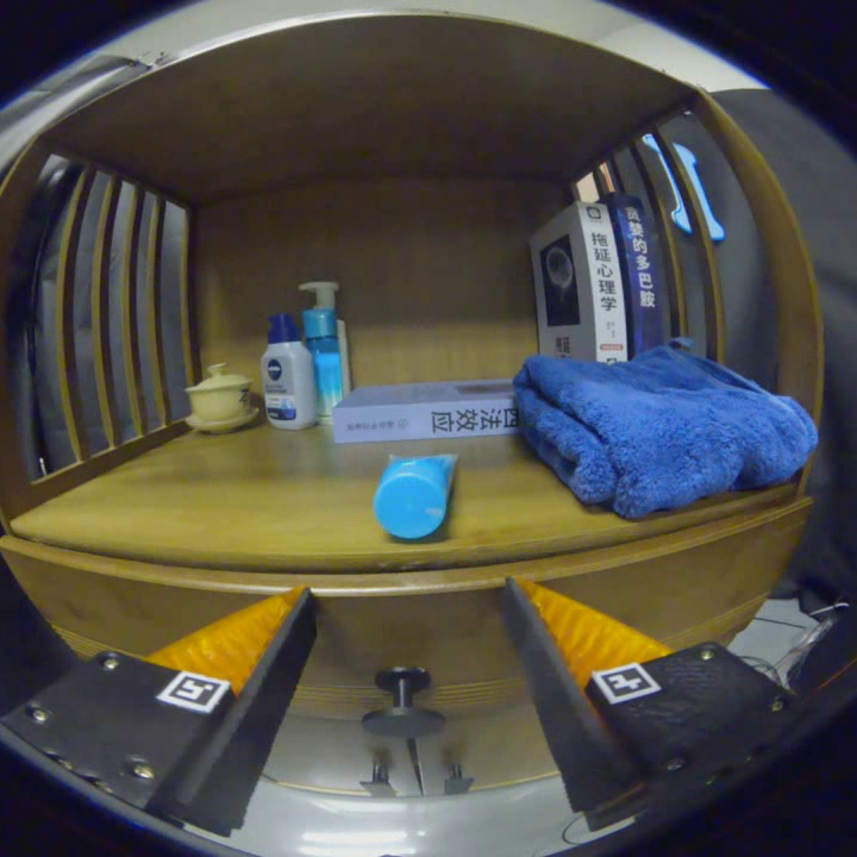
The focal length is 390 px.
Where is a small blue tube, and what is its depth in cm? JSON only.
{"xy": [404, 525], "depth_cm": 17.1}
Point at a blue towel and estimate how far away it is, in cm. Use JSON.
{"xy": [663, 432], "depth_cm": 17.1}
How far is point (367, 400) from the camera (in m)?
0.41
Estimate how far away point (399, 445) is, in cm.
35.2
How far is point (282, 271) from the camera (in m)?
0.48
